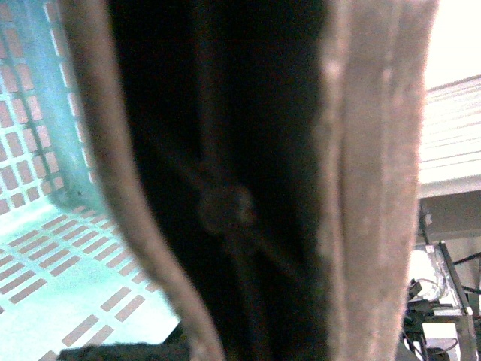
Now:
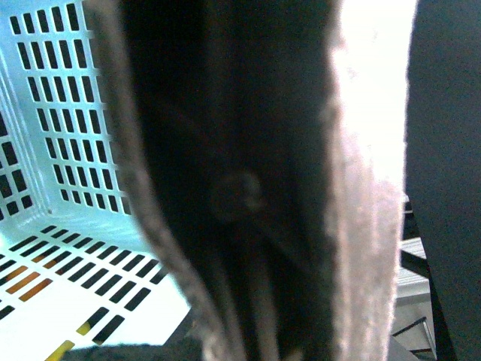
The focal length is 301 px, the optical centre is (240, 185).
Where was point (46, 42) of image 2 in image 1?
out of view
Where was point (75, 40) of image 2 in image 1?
out of view
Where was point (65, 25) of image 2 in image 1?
out of view
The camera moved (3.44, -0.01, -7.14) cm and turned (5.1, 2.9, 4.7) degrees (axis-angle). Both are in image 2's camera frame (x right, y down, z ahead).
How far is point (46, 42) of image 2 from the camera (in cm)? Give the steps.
In image 1: out of view, so can't triangulate
Depth: about 26.4 cm
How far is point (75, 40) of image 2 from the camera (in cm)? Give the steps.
In image 1: out of view, so can't triangulate
Depth: about 25.7 cm
